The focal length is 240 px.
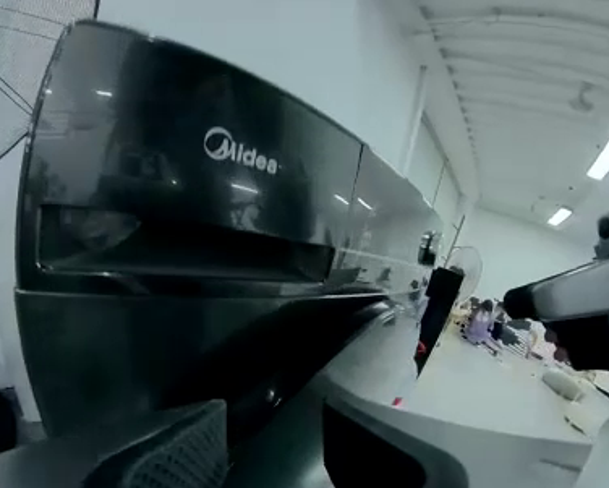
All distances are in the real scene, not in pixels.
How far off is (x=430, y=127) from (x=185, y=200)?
3.18m

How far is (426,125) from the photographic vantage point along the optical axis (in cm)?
251.0

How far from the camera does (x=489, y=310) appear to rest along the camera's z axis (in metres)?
3.44

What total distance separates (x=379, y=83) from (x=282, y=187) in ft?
5.61

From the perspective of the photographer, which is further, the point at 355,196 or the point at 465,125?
the point at 465,125

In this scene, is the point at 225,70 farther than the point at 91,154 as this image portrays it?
Yes

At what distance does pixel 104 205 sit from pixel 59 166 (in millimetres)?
26

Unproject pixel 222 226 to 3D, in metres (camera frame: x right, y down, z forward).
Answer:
(-0.045, -0.011, 0.130)

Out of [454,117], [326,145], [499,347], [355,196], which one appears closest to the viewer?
[326,145]

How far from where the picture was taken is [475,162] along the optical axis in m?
3.60

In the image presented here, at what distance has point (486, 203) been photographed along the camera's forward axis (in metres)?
4.51

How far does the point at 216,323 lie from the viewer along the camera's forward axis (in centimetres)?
13.9

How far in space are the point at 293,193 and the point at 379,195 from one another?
10.4 cm

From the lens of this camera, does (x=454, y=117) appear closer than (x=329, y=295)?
No

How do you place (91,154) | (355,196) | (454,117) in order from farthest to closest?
1. (454,117)
2. (355,196)
3. (91,154)

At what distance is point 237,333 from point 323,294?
82 mm

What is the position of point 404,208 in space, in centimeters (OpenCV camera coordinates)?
(11.3, -4.2, 27.3)

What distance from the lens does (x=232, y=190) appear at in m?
0.13

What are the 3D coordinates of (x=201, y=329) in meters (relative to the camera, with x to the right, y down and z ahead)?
(-0.062, 0.051, 0.133)

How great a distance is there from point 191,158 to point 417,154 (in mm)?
2826

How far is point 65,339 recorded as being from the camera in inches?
3.19

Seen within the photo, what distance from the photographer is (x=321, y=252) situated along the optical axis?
0.19m

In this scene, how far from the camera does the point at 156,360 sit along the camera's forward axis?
0.12 m
